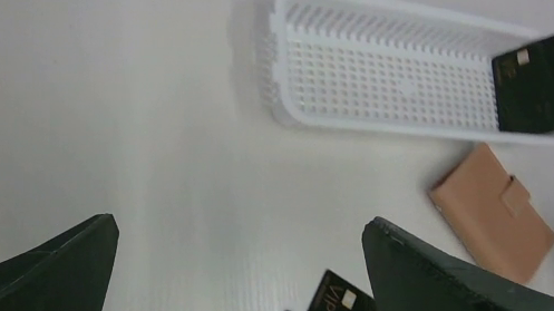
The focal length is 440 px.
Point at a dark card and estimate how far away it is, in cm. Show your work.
Pixel: (535, 88)
Edge pixels: (524, 44), (538, 134)
Size in pixels = √((538 - 524)² + (134 - 44)²) = 91 px
Actual size ≈ 8.2 cm
Depth = focal length · actual size / size in pixels = 440 · 8.2 / 91 = 39.6 cm
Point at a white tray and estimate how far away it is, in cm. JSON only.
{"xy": [373, 71], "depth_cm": 35.9}
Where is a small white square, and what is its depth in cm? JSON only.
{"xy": [353, 297], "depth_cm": 31.5}
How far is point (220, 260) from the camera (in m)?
0.289
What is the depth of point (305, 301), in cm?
30.2
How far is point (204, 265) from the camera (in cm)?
28.5
